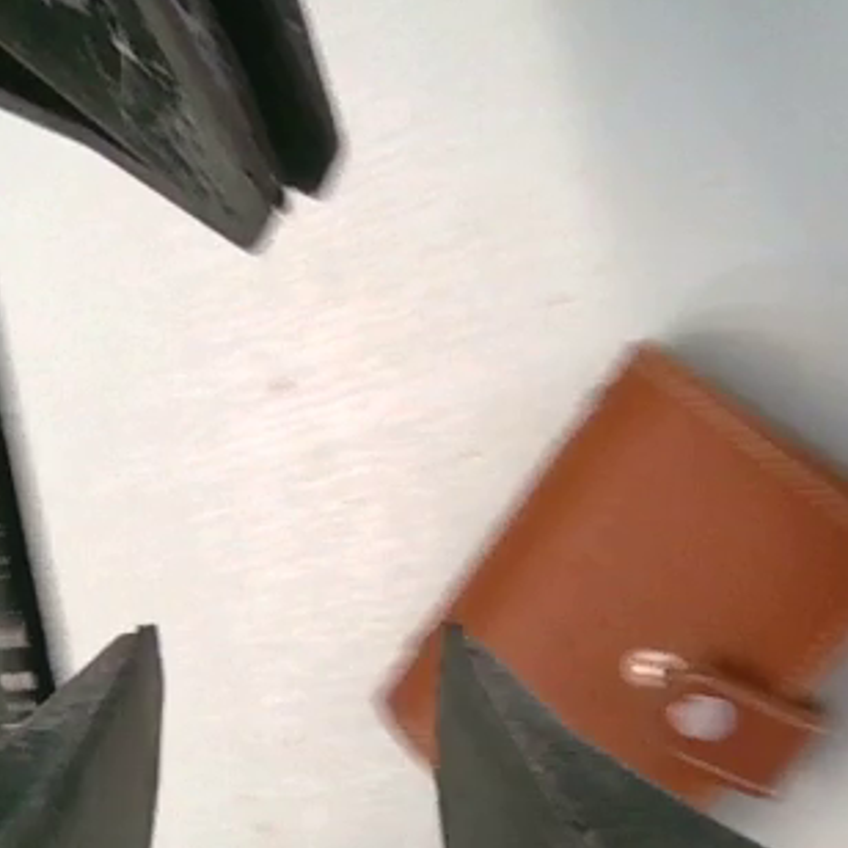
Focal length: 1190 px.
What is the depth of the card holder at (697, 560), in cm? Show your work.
Physical span ≈ 7.8 cm
Opposite edges: (503, 529), (817, 733)
Span in pixels = √((817 − 503)² + (733 − 529)²) = 374 px
Depth = focal length × physical span ÷ span in pixels = 1190 × 7.8 ÷ 374 = 24.8 cm
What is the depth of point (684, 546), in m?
0.250
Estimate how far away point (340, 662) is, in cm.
31.2
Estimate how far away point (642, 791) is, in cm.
9.6
